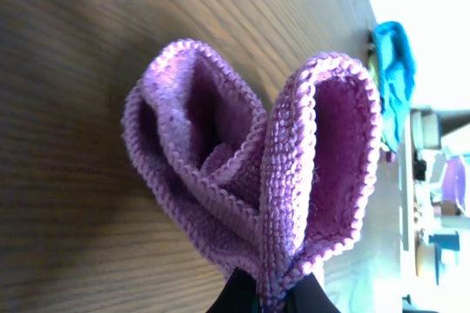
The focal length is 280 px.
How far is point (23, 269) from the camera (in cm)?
8.5
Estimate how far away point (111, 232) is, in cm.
10.8
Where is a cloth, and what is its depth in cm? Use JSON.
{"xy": [397, 63], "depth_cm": 53.6}
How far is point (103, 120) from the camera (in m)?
0.107
